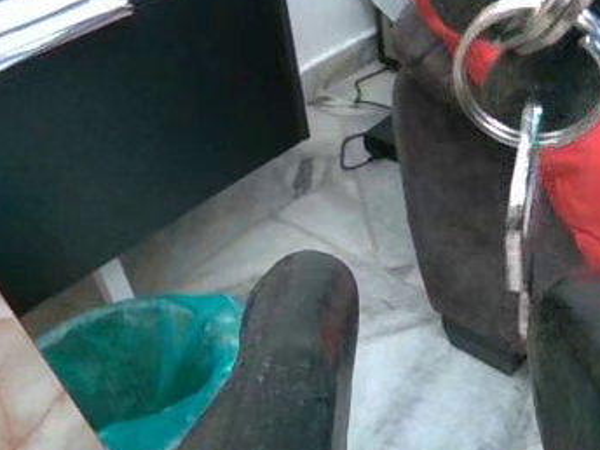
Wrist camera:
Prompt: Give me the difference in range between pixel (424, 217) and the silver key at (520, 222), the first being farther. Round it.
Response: 86cm.

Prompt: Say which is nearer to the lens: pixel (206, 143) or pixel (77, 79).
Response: Pixel (77, 79).

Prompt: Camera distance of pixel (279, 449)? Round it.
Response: 6cm.

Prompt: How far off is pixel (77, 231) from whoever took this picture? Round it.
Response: 96cm.

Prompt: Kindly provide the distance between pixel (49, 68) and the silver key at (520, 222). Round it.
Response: 85cm.

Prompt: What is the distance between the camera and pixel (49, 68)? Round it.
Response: 86cm.

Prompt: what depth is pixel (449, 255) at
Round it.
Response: 96cm.

